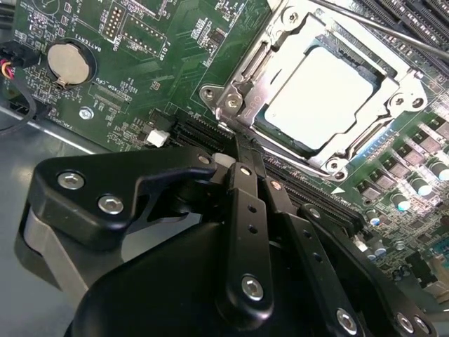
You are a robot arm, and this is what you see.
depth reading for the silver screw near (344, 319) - 65 millimetres
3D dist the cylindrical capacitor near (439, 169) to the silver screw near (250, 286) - 154 millimetres
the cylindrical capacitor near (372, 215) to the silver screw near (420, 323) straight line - 110 millimetres
